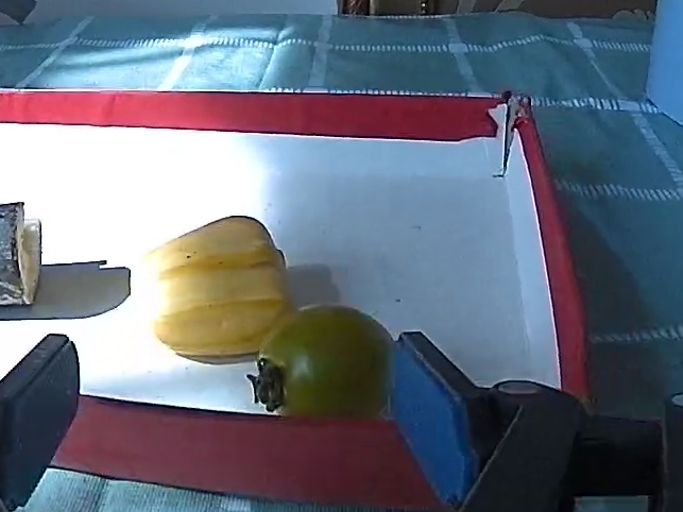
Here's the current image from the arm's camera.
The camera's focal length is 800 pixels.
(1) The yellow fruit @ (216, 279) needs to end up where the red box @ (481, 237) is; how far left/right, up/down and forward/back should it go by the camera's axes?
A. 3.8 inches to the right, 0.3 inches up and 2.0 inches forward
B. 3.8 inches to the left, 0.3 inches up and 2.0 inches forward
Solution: A.
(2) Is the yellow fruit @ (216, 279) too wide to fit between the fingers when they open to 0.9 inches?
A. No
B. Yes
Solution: B.
